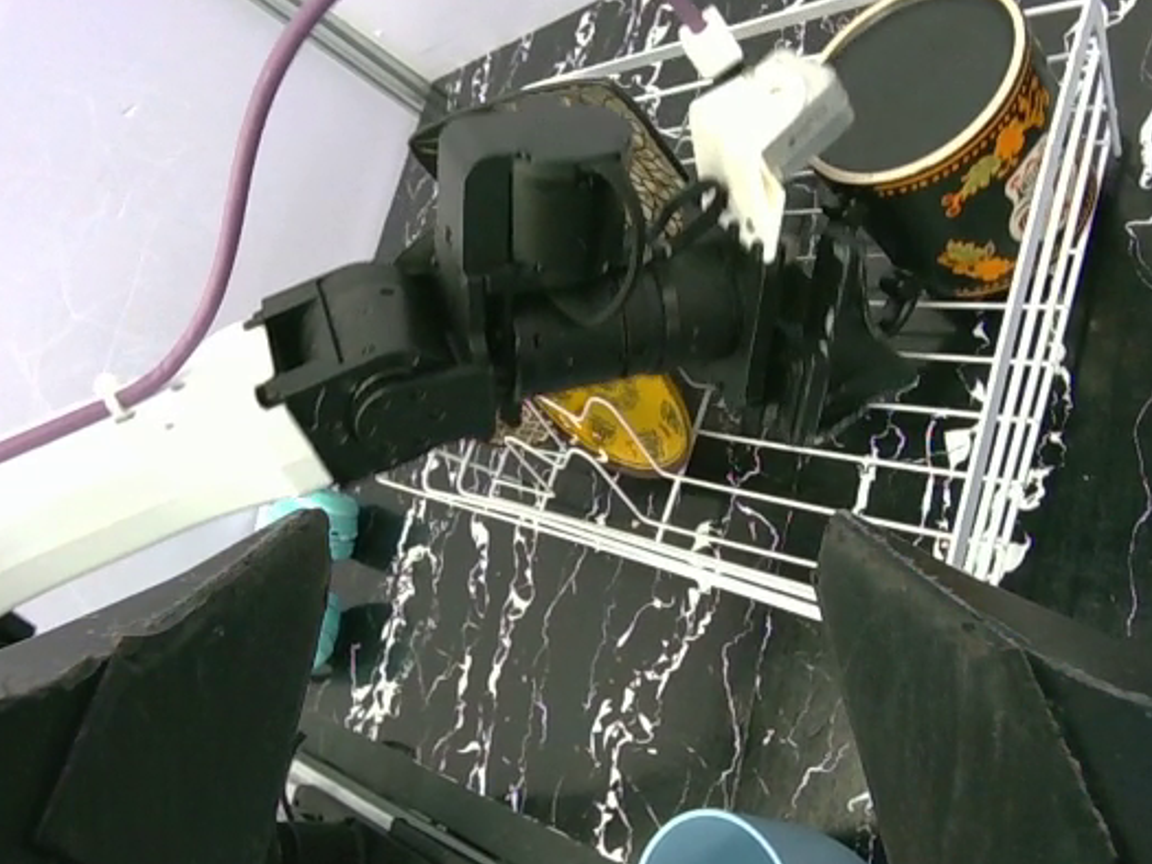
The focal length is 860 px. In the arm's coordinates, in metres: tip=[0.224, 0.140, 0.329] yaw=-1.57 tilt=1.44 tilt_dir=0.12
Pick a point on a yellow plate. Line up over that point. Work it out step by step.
Yellow plate: pixel (646, 400)
Where the gripper would land: (1101, 744)
Offset right in the image ≈ -0.169 m
Offset up in the image ≈ 0.205 m
Image right, in the arm's axes = (cos(yaw), sin(yaw)) = (cos(-1.57), sin(-1.57)) = (0.001, -1.000)
Image up, in the arm's axes = (-sin(yaw), cos(yaw)) = (1.000, 0.001)
Move = offset right × image right + offset up × image up = -0.169 × (0.001, -1.000) + 0.205 × (1.000, 0.001) = (0.205, 0.169) m
Goal = tip + move = (0.224, 0.140) + (0.205, 0.169) = (0.429, 0.309) m
Distance to move = √(0.205² + 0.169²) = 0.266 m
Lined up to begin with (within 0.02 m)? 0.266 ≥ 0.02, so no
